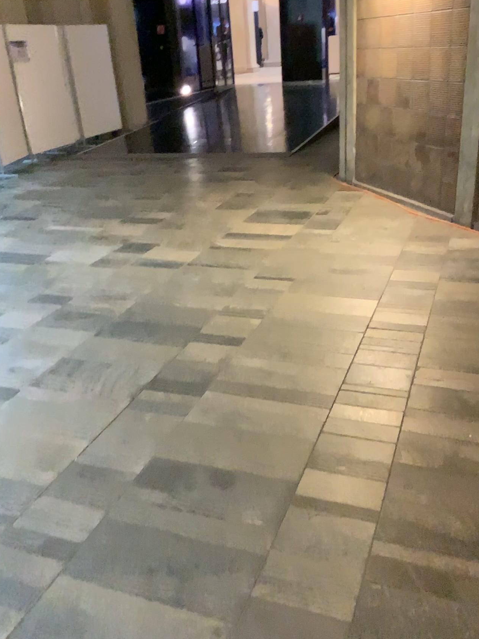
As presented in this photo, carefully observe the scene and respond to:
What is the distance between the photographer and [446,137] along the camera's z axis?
4.75 m

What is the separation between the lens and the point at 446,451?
89.6 inches

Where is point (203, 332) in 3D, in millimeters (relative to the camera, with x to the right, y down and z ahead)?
(-203, 76, 3378)

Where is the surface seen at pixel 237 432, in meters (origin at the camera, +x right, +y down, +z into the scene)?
(-0.01, 0.47, 2.51)

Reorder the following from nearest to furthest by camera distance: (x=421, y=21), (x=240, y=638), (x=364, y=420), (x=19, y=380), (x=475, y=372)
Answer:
(x=240, y=638)
(x=364, y=420)
(x=475, y=372)
(x=19, y=380)
(x=421, y=21)

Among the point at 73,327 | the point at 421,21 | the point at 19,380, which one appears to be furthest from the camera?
the point at 421,21

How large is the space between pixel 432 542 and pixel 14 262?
397cm

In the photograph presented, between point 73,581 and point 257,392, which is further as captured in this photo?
point 257,392

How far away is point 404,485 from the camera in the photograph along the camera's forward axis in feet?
6.99

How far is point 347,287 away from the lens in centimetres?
382

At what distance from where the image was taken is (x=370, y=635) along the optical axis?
5.29 ft

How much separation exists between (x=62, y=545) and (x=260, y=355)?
1.41 m

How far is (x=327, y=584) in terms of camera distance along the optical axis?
1.77m

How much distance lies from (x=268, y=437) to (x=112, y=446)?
64 centimetres

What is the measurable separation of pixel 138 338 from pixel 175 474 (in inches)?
48.7

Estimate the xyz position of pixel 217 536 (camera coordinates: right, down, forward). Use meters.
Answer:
(-0.07, 0.72, 1.98)

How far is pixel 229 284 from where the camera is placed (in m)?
4.01

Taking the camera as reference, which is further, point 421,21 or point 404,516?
point 421,21

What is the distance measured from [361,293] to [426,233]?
132cm

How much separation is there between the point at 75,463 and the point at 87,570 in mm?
582

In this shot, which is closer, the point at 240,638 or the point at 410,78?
the point at 240,638

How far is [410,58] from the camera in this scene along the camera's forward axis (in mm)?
4903

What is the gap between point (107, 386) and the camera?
2.93m
